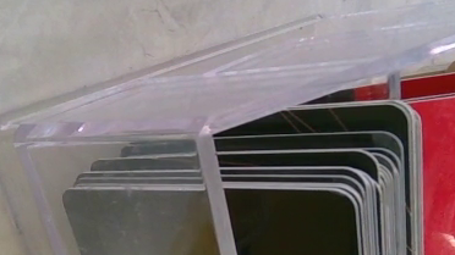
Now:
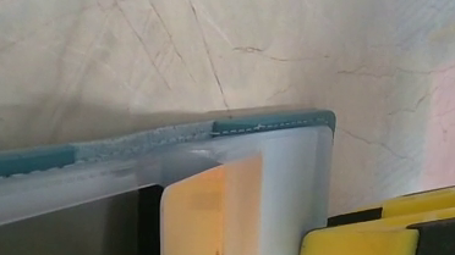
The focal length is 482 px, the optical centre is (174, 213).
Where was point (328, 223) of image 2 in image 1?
out of view
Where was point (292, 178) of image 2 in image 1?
out of view
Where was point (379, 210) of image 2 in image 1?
out of view
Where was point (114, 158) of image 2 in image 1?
out of view
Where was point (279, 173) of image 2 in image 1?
out of view
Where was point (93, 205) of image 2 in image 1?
out of view
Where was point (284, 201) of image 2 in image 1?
out of view
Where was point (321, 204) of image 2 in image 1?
out of view
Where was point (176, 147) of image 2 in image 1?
out of view
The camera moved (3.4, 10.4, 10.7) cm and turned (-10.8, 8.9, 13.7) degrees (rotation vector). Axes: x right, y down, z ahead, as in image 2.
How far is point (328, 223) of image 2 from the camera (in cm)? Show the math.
In image 1: out of view, so can't triangulate
Depth by eye: about 15.9 cm
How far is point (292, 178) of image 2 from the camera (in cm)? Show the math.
In image 1: out of view, so can't triangulate
Depth by eye: about 13.6 cm
